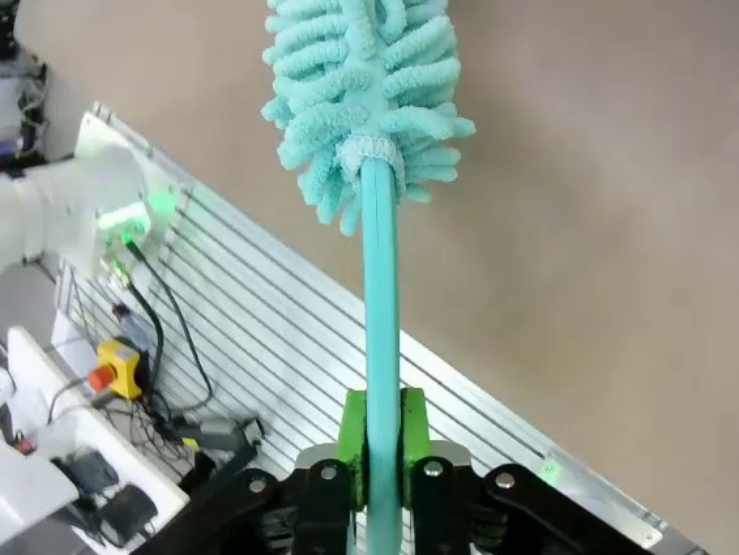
Q: Checking: how far is the spot at (494, 444) from my camera right now, in cm? A rough figure will do. Tell me briefly.
A: Estimated at 54cm.
Q: Checking: how far is the spot at (316, 312) from my camera right now, in cm? A rough figure will do. Tell me briefly.
A: Estimated at 56cm.
Q: Checking: how far is the spot at (380, 156) from my camera right now, in cm? A rough figure will do. Tell me briefly.
A: Estimated at 13cm.
